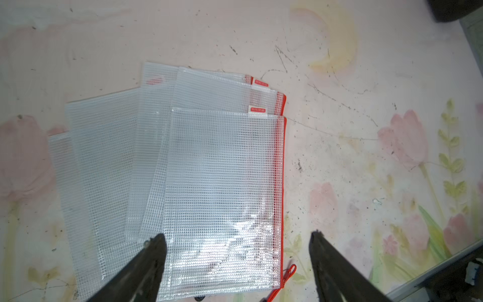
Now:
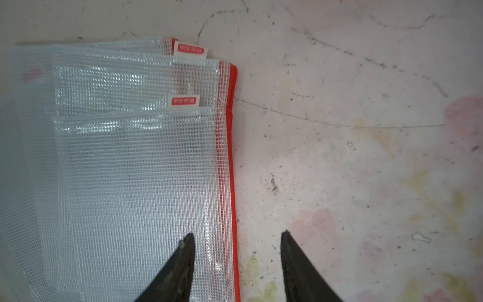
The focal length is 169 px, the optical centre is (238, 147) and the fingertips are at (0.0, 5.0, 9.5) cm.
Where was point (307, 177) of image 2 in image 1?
[317, 162]
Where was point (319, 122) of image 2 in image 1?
[322, 132]
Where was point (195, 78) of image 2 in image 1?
[263, 98]
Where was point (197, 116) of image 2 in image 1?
[266, 119]
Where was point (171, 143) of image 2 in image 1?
[247, 133]
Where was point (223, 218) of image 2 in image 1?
[273, 185]
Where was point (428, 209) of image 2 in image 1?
[378, 184]
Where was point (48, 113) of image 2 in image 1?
[163, 105]
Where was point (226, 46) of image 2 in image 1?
[275, 86]
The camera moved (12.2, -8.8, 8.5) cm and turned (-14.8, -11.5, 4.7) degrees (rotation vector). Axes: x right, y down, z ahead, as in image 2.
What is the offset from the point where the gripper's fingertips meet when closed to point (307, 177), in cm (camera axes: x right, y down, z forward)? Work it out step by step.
In image 1: (317, 162)
Lens distortion: small
Without the rotation = (317, 162) rotated by (14.8, 11.5, -4.7) degrees = (364, 108)
Disparity in y = 108 - 177 = -69 px
Pixels from centre = 108 - 147 = -39 px
Depth = (focal length * move down - pixels from centre * move ahead) / disparity = (169 * (-8.8) - (-39) * 8.5) / (-69) = (-1487.2 - (-331.5)) / (-69) = -1155.7 / (-69) = 16.7 cm
Right of the camera ~ 6.9 cm
Down from the camera ~ 2.8 cm
From the fingertips = (right, down, depth) - fingertips = (6.9, 2.8, 16.7) - (0.0, 5.0, 9.5) = (6.9, -2.2, 7.2) cm
Between the fingers? no
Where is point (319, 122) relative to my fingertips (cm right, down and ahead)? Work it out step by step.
In image 1: (322, 132)
Lens distortion: small
Without the rotation = (322, 132) rotated by (14.8, 11.5, -4.7) degrees = (374, 70)
Disparity in x = 374 - 319 = 55 px
Pixels from centre = 374 - 238 = 136 px
Depth = (focal length * move right - pixels from centre * move ahead) / disparity = (169 * 12.2 - 136 * 8.5) / 55 = (2061.8 - 1156) / 55 = 905.8 / 55 = 16.5 cm
Right of the camera ~ 7.9 cm
Down from the camera ~ -2.2 cm
From the fingertips = (right, down, depth) - fingertips = (7.9, -2.2, 16.5) - (0.0, 5.0, 9.5) = (7.9, -7.2, 7.0) cm
Between the fingers? no
